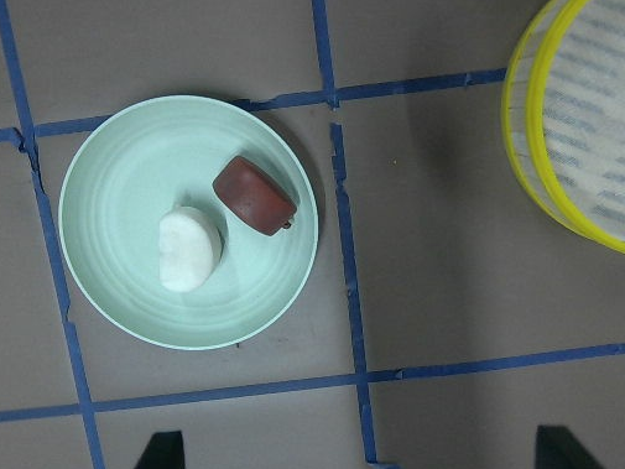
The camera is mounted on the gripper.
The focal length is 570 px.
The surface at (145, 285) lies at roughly 0.474m from the camera.
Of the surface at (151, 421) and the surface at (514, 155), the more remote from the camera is the surface at (151, 421).
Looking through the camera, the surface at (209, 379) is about 0.496m away.
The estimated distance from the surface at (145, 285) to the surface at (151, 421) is 0.127m.
